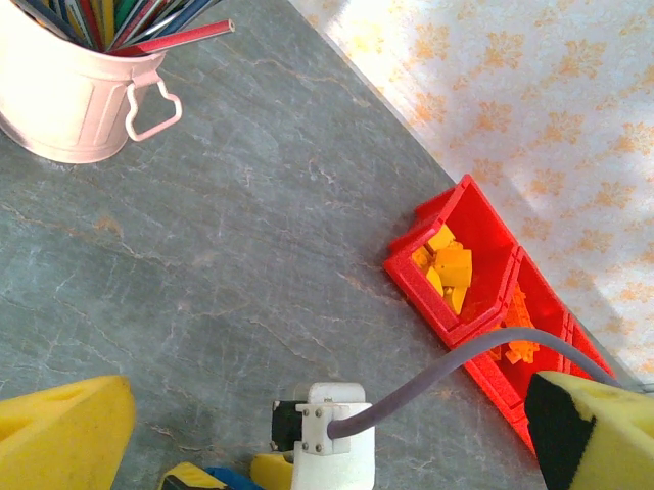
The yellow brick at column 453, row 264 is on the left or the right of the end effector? It's right for the yellow brick at column 453, row 264.
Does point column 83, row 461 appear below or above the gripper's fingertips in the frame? Point column 83, row 461 appears below the gripper's fingertips in the frame.
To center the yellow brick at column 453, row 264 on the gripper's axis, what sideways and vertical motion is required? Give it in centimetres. To line the gripper up with the yellow brick at column 453, row 264 in its own frame, it should move 15 centimetres to the right and 15 centimetres down.
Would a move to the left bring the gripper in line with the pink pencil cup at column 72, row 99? yes
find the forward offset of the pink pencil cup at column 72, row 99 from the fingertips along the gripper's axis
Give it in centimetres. 18 centimetres along the approach axis.
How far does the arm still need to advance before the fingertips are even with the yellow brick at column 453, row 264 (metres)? The yellow brick at column 453, row 264: 0.35 metres.
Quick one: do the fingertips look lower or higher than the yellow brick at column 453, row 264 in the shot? In the shot, the fingertips appear lower than the yellow brick at column 453, row 264.
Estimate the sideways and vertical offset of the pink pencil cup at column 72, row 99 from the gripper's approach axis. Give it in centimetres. The gripper should go 15 centimetres to the left and 5 centimetres up.
